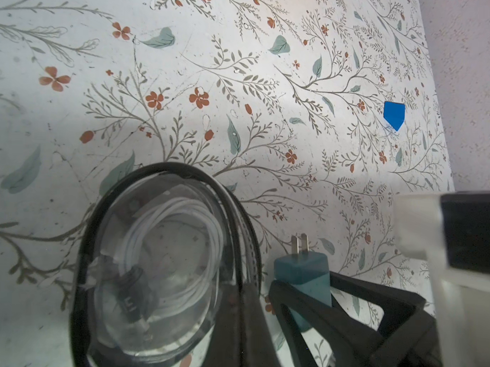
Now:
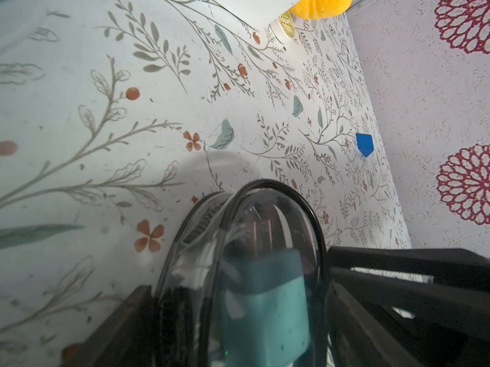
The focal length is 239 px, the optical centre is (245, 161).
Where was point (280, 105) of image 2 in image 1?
[251, 37]
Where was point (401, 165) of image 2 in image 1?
[471, 162]
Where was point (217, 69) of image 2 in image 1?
out of view
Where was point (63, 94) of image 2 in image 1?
out of view
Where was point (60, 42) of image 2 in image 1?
out of view
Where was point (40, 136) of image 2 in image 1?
out of view
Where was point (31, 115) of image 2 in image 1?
out of view
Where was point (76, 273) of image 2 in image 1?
out of view
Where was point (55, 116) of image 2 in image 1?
out of view
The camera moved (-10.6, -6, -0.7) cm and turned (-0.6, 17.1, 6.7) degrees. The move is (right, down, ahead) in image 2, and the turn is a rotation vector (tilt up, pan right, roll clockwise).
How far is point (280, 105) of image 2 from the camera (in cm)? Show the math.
Same point in image 1: (251, 37)
Lens distortion: small, but non-square pixels can throw off triangulation
Estimated depth ≈ 22.2 cm
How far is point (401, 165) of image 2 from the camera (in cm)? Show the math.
Same point in image 1: (471, 162)
Lens distortion: small
Corrected for the turn = (471, 162) rotated by (0.6, -17.1, -6.7) degrees = (362, 142)
Disparity in x = 362 - 401 = -39 px
Pixels from centre = 362 - 245 = 117 px
Depth = (focal length · move right - pixels from centre · move ahead) / disparity = (239 · (-10.6) - 117 · (-0.7)) / (-39) = (-2533.4 - (-81.9)) / (-39) = -2451.5 / (-39) = 62.9 cm
